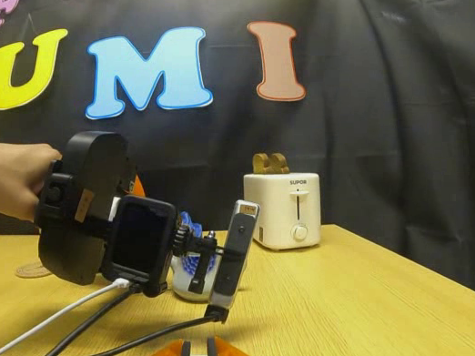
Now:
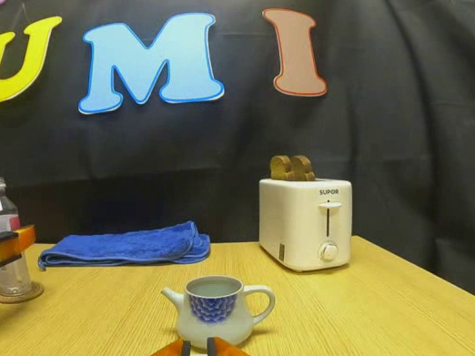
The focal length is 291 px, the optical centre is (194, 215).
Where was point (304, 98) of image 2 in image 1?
[284, 103]
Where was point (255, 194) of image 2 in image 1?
[240, 187]
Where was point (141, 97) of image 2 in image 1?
[141, 105]
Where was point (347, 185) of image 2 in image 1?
[314, 176]
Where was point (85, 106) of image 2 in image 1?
[91, 112]
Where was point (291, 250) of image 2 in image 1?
[268, 232]
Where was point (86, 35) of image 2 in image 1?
[91, 48]
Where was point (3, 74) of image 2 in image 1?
[15, 81]
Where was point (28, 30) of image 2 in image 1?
[36, 41]
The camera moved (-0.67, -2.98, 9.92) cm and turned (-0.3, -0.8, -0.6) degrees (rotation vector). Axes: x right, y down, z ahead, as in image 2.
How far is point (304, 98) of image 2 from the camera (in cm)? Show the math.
Same point in image 1: (284, 103)
Lens distortion: too large to triangulate
Depth ≈ 64.0 cm
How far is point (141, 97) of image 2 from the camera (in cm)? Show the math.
Same point in image 1: (141, 105)
Lens distortion: too large to triangulate
Depth ≈ 63.2 cm
